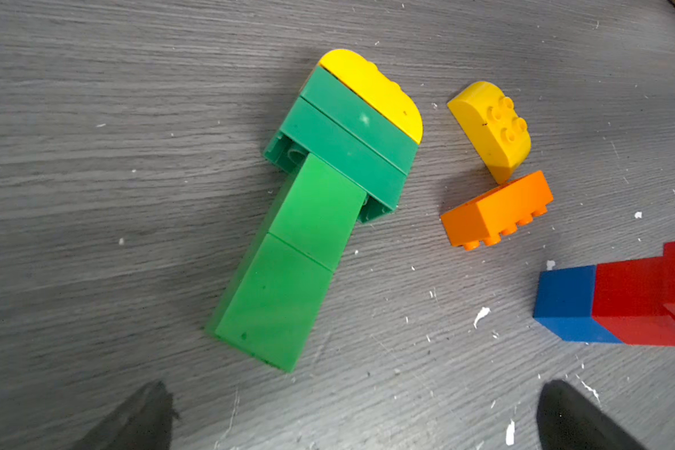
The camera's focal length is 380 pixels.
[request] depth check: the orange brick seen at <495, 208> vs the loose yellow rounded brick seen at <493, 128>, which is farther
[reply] loose yellow rounded brick
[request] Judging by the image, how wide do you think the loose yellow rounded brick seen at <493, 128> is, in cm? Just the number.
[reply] 3.6
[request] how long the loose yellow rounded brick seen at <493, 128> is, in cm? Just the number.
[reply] 5.8
